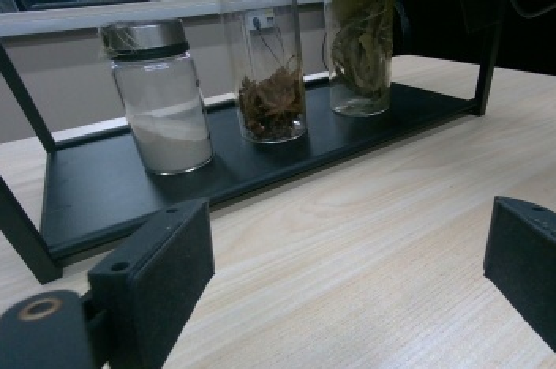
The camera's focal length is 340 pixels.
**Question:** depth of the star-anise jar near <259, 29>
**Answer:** 26.3 centimetres

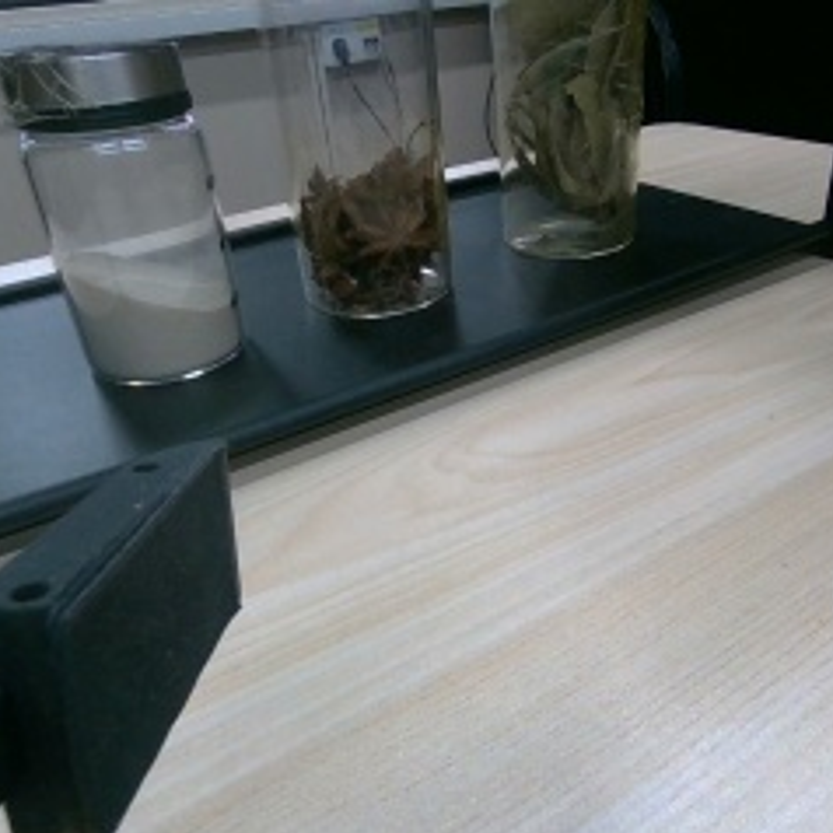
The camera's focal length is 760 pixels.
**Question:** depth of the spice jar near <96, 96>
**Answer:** 22.3 centimetres

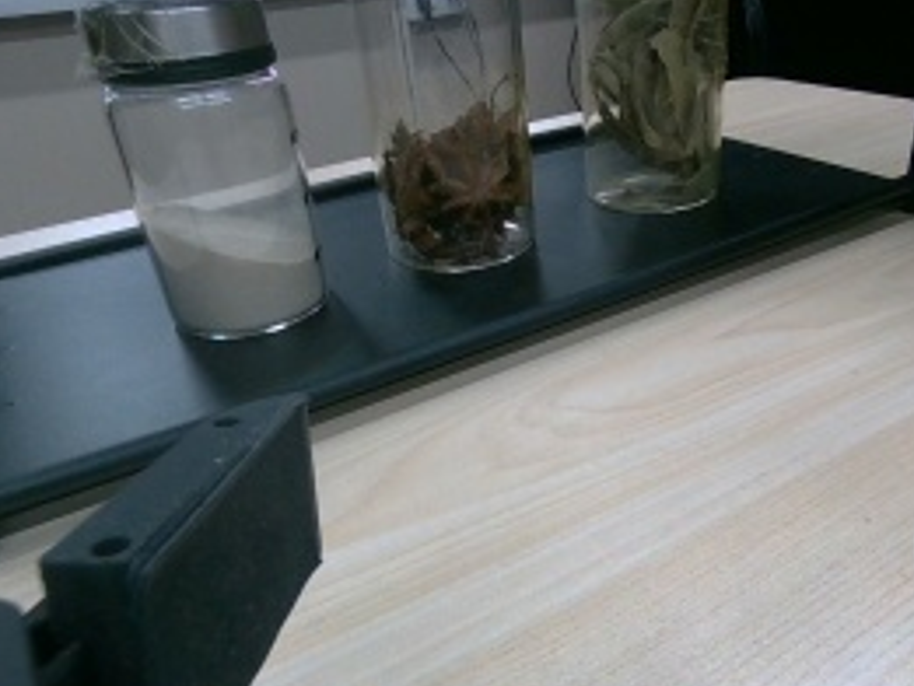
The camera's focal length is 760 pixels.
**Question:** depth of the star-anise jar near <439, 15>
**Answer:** 26.3 centimetres

